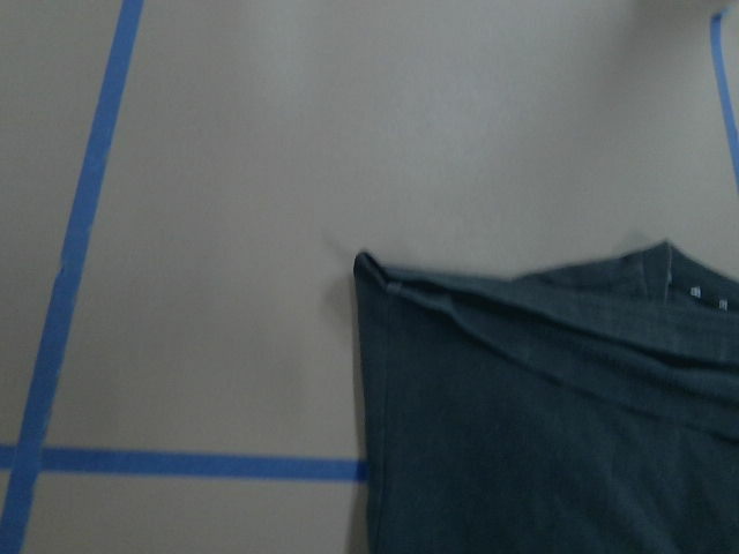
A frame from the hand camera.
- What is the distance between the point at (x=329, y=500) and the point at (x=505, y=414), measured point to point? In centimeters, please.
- Roughly 9.4 cm in a straight line.
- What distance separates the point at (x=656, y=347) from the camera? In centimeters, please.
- Approximately 29.9 cm.
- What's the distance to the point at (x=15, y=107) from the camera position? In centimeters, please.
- 25.0 cm.
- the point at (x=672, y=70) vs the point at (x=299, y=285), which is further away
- the point at (x=672, y=70)
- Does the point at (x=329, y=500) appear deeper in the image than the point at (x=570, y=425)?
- no
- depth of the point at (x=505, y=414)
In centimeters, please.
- 26.5 cm, roughly.
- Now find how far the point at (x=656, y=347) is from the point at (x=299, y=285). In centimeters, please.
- Straight line: 20.0 cm.
